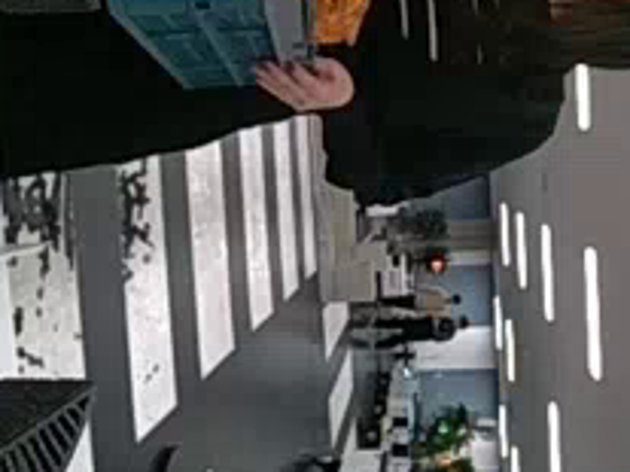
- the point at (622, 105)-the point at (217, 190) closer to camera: the point at (217, 190)
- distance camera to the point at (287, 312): 5.24 metres
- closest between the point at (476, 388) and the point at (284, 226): the point at (284, 226)
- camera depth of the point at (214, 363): 3.53 metres
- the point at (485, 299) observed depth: 10.55 metres
